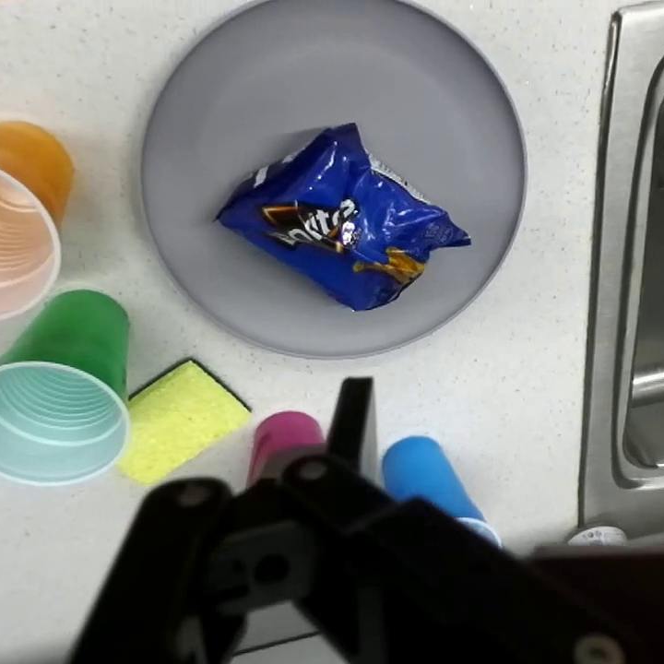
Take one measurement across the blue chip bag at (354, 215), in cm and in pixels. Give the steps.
Physical size ≈ 9.3 cm
Endpoints: (298, 273), (394, 174)
Size in pixels = sqrt((394 - 298)^2 + (273 - 174)^2) = 138 px
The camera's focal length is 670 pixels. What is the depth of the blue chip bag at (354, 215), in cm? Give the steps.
Depth = focal length * physical size / size in pixels = 670 * 9.3 / 138 = 45.2 cm
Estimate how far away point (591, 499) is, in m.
0.709
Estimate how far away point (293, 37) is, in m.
0.418
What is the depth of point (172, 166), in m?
0.438
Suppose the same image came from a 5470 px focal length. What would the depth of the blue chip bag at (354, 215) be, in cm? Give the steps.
Depth = focal length * physical size / size in pixels = 5470 * 9.3 / 138 = 368.6 cm
